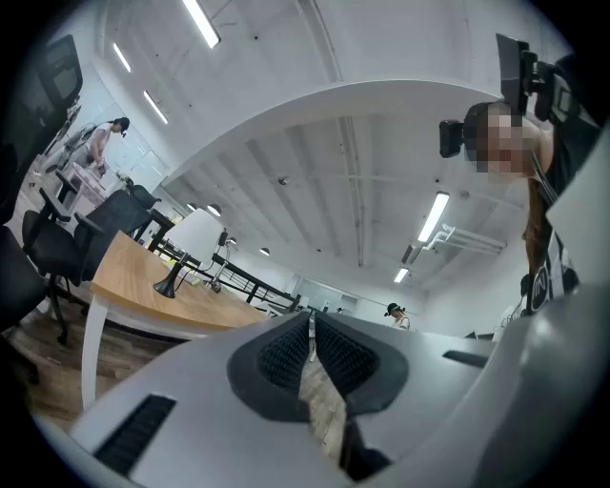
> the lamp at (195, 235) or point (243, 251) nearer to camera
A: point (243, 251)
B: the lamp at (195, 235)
B
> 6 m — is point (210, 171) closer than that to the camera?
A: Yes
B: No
A
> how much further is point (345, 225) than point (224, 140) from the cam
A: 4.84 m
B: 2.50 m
B
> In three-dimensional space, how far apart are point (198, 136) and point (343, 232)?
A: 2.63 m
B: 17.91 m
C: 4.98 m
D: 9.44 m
C
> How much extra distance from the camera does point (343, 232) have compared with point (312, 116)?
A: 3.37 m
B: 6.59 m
A
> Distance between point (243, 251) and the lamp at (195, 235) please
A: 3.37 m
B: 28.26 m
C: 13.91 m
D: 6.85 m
D
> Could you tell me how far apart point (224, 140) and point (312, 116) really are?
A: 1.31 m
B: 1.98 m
A
